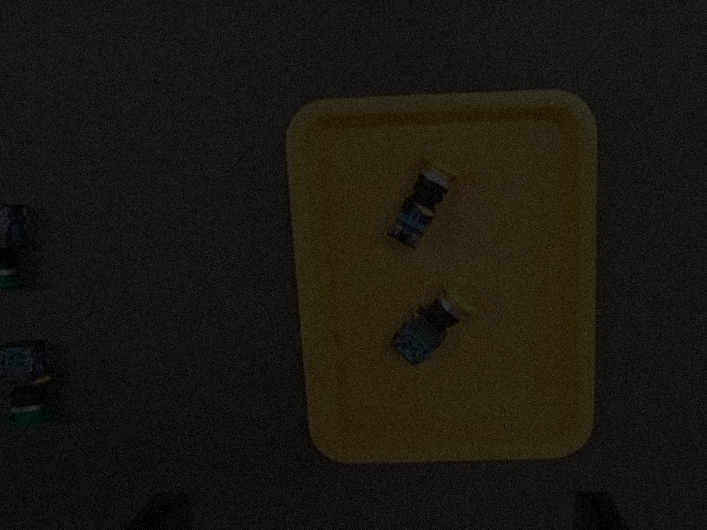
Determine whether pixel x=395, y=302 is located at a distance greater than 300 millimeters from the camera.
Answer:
yes
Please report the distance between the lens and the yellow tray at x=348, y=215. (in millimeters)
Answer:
600
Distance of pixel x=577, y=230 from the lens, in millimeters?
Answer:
559
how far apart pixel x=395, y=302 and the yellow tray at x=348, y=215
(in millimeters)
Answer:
92
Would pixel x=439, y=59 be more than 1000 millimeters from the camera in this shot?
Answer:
no
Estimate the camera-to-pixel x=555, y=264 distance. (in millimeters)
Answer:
583
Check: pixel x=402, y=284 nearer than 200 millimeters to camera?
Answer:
no
